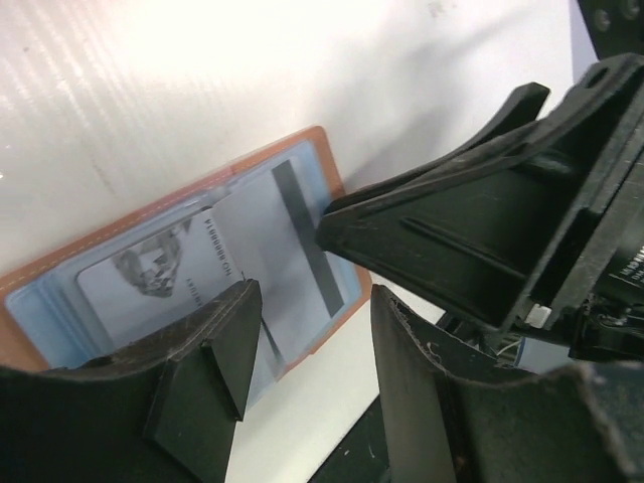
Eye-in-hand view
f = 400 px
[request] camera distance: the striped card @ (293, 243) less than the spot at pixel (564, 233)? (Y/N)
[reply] N
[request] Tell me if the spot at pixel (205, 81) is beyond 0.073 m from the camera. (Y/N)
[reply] Y
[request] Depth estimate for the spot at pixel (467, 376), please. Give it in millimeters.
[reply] approximately 63 mm
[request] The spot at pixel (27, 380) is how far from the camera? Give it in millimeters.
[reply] approximately 38 mm
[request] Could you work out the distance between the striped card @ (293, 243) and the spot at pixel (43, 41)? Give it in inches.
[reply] approximately 4 in
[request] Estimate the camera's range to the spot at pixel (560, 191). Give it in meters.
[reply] approximately 0.13 m
